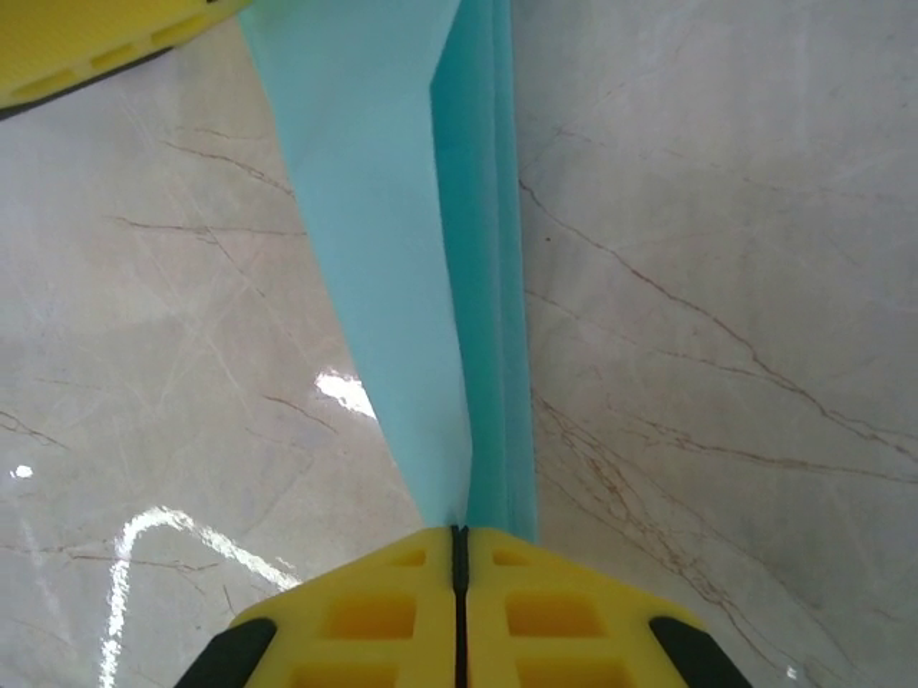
What's the left-right and up-down distance between where the gripper is pointing and the layered teal paper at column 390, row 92? Give it in centimeters.
1.1 cm to the left / 6.9 cm up
Is the layered teal paper still farther away than 2 cm along the line the tool tip is pointing? Return a boolean.
true
